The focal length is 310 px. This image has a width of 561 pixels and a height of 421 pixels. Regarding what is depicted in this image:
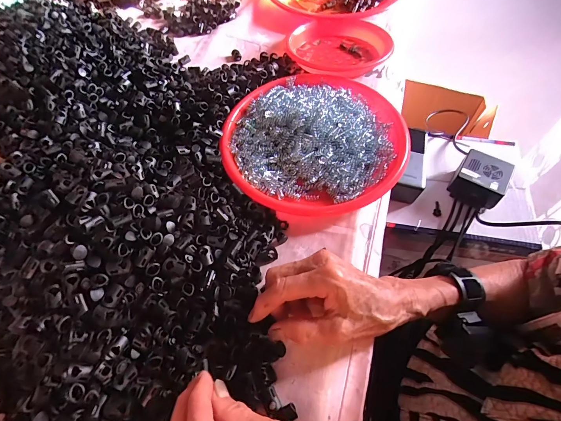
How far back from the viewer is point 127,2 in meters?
0.626

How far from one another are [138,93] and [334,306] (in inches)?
15.18

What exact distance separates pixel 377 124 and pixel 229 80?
0.219 metres

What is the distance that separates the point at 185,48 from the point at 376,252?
46.8cm

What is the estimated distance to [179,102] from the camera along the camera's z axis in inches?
16.91

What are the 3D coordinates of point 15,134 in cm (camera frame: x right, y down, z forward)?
(-34.2, -9.9, 40.1)

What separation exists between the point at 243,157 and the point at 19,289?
25.7 cm

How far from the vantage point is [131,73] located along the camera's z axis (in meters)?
0.453

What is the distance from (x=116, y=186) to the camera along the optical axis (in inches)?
12.22

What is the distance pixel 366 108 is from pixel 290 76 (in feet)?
0.399

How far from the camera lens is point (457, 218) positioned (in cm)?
51.9

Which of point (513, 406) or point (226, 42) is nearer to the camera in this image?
point (513, 406)

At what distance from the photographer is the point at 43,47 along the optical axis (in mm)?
446

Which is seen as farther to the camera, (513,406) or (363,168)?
(363,168)

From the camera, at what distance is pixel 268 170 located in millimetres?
370

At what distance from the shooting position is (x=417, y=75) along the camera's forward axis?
135.0 cm

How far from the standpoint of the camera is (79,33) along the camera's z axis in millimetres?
470

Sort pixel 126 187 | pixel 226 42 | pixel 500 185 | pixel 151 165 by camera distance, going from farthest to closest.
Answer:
pixel 226 42, pixel 500 185, pixel 151 165, pixel 126 187

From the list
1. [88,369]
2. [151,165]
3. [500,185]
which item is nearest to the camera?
[88,369]

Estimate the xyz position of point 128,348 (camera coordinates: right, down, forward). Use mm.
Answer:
(-134, 122, 276)

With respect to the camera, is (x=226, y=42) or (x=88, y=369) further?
(x=226, y=42)

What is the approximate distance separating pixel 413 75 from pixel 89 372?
147.9 centimetres

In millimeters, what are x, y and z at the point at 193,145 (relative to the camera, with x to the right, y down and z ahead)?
(-106, -79, 378)
